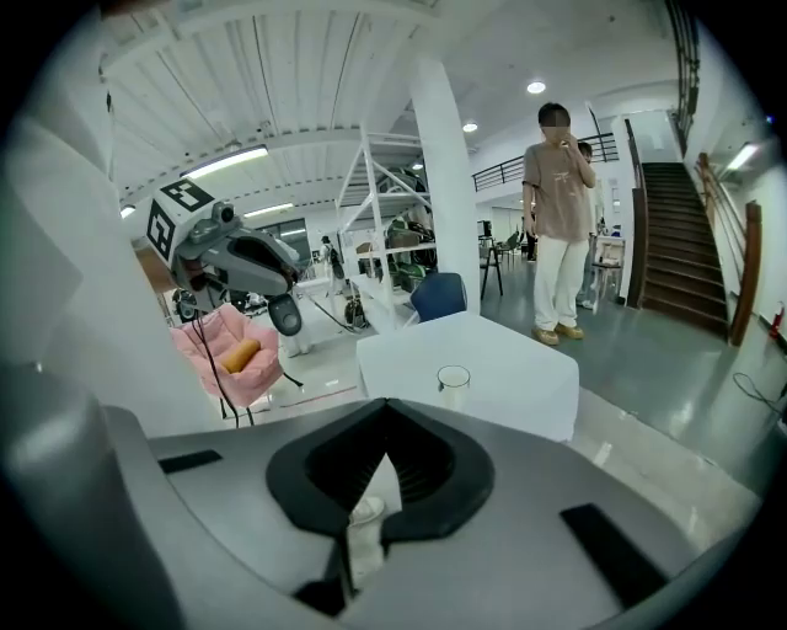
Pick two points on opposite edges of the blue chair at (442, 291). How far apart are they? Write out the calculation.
Physical size ≈ 42.8 cm
Opposite edges: (410, 301), (464, 286)
Size in pixels = sqrt((464 - 410)^2 + (301 - 286)^2) = 56 px
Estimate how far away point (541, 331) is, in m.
1.204
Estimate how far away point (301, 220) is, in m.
4.891
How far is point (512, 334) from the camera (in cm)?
70.4
